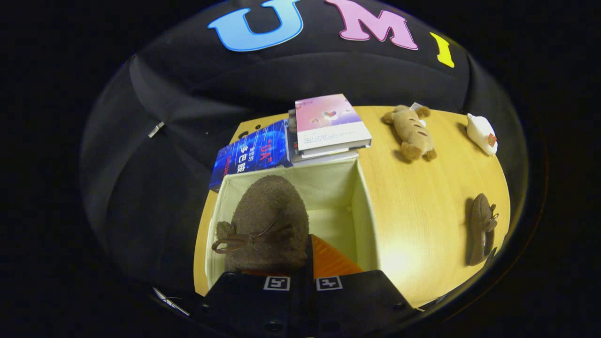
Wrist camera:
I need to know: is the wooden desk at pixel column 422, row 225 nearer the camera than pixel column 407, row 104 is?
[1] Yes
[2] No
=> 1
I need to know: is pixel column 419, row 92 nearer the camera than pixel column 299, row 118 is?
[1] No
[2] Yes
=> 1
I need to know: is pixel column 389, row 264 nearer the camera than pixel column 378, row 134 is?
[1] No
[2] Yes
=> 2
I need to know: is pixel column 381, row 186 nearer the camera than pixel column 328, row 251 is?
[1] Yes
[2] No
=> 2
